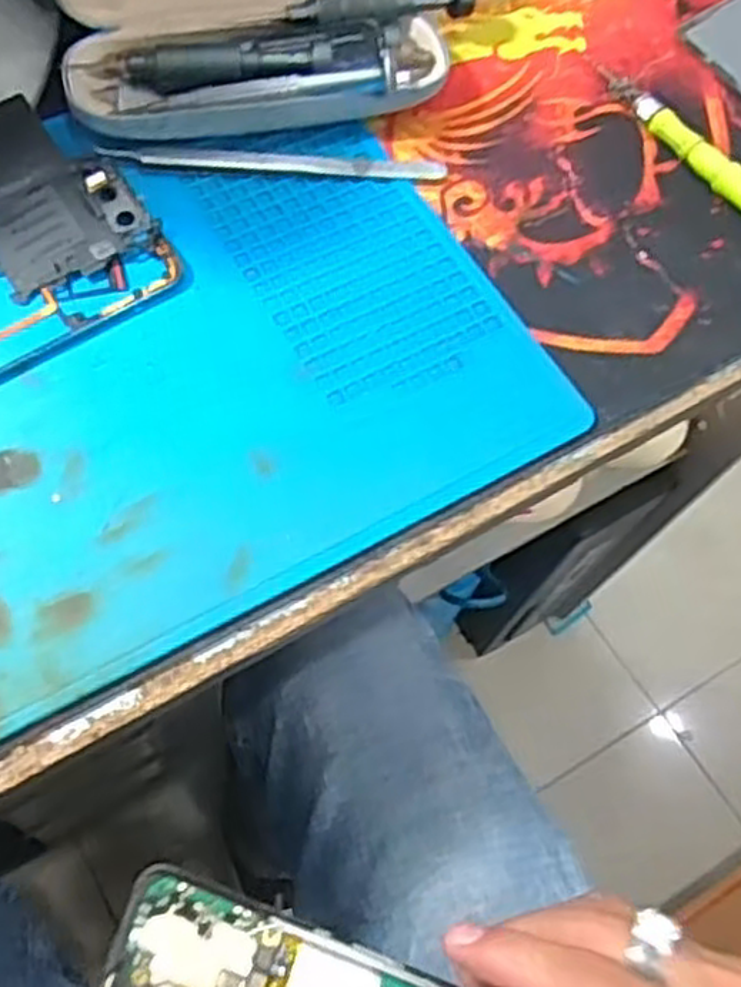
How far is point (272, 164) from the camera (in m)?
0.397
